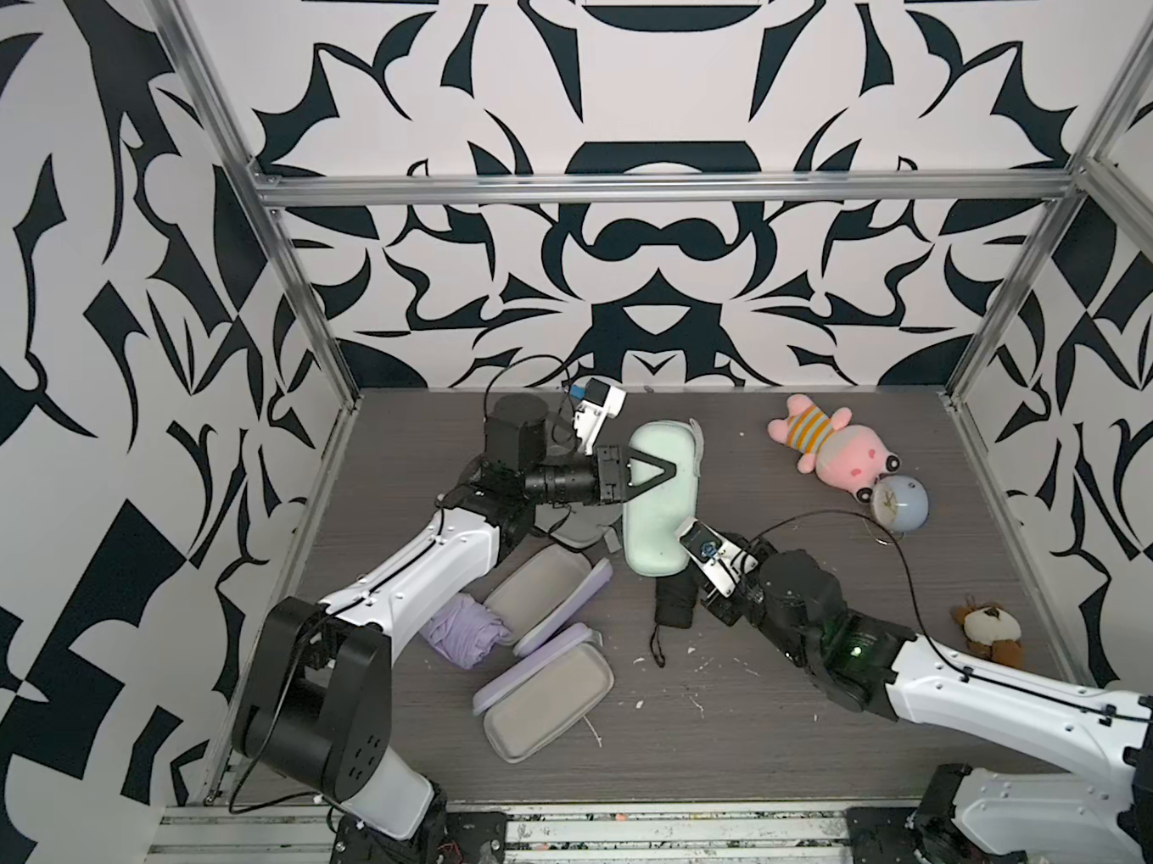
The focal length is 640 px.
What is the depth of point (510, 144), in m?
0.912
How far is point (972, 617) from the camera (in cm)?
91.4
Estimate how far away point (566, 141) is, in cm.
90.7
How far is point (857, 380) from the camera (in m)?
1.276
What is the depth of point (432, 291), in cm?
109.9
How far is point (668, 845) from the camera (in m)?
0.762
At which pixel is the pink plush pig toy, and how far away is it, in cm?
(827, 444), 107.0 cm
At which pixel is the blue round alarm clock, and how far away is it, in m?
(900, 504), 0.973 m
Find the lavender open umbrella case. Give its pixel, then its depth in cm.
(536, 699), 85.3 cm
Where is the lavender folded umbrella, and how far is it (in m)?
(461, 625), 0.870 m
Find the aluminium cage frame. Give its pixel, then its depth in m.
(1071, 190), 0.936 m
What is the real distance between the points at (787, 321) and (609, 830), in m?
0.862
